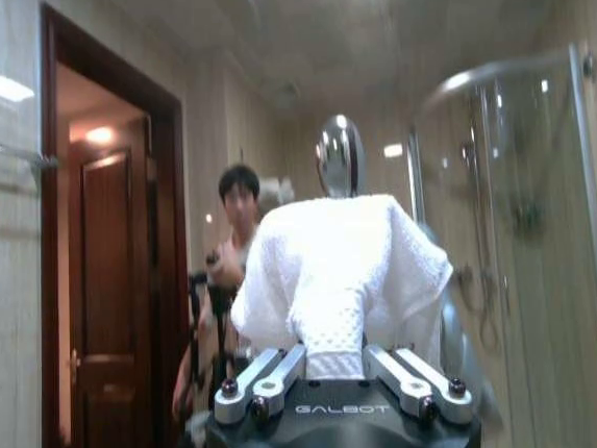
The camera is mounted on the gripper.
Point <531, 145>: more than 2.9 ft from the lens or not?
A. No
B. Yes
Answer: B
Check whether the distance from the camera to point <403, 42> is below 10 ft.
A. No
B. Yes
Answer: B
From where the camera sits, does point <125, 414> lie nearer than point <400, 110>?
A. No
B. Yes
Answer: B
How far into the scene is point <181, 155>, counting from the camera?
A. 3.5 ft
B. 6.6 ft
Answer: B
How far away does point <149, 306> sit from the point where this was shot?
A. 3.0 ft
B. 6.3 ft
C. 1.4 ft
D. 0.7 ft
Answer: B
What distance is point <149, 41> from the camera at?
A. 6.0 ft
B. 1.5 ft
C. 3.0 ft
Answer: A
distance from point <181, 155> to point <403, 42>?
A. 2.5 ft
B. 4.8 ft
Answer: B
